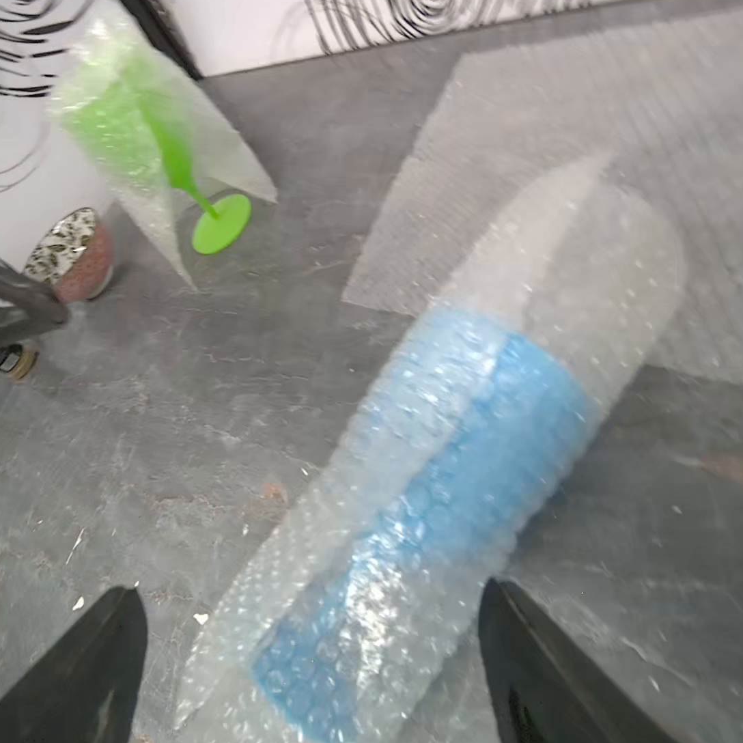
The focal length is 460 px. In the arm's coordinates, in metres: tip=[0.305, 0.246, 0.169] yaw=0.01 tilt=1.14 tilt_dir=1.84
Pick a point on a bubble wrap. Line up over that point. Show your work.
Bubble wrap: pixel (345, 614)
Going straight down, the gripper lands at: (481, 652)
Gap right in the picture ~ -0.036 m
Gap up in the picture ~ 0.008 m
Picture right, in the arm's axes = (cos(yaw), sin(yaw)) = (cos(0.01), sin(0.01)) = (1.000, 0.010)
Picture up, in the arm's axes = (-sin(yaw), cos(yaw)) = (-0.010, 1.000)
Move = gap right * picture right + gap up * picture up = -0.036 * (1.000, 0.010) + 0.008 * (-0.010, 1.000) = (-0.036, 0.008) m
Target = tip + move = (0.305, 0.246) + (-0.036, 0.008) = (0.269, 0.254) m
Length of the move = sqrt((-0.036)**2 + 0.008**2) = 0.037 m
Lined up before moving (within 0.02 m)? 0.037 >= 0.02, so no
